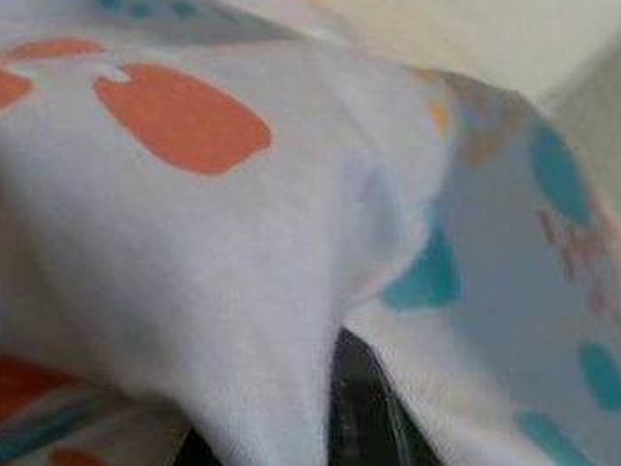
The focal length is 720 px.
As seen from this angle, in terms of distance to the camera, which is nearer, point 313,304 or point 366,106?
point 313,304

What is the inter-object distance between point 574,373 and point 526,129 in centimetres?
5.2

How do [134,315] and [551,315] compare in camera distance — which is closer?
[134,315]

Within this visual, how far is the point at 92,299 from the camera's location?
7.7 centimetres

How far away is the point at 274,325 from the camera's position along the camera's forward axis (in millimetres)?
72

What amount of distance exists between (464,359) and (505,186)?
0.039 metres

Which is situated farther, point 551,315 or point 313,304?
point 551,315

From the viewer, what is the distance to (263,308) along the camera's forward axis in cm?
7.2

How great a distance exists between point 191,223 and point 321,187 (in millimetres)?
18

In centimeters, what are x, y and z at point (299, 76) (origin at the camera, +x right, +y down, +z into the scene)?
(-0.2, -2.2, 10.1)

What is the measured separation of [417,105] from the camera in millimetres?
125

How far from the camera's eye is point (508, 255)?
0.461 feet

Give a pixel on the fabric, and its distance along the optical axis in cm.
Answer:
(193,216), 7.3 cm

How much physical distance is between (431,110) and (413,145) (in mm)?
13

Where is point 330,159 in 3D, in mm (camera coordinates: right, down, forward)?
(2, -9, 88)

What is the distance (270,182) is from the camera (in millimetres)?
79

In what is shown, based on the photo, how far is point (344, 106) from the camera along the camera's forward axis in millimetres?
104

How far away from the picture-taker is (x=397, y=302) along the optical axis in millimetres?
123
